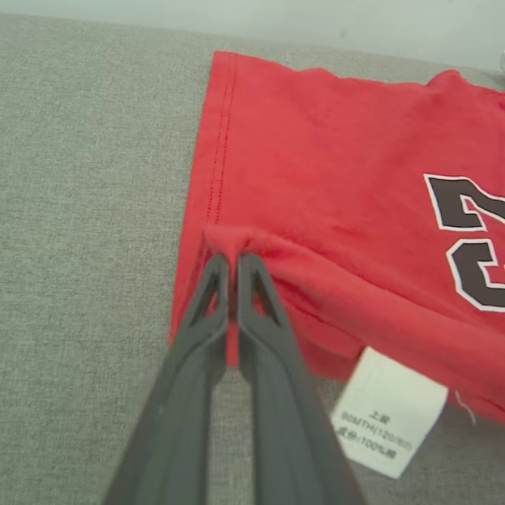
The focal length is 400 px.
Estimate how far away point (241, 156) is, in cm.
22.6
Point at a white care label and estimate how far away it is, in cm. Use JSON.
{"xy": [383, 414], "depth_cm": 10.8}
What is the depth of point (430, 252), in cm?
20.2
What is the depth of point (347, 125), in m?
0.252
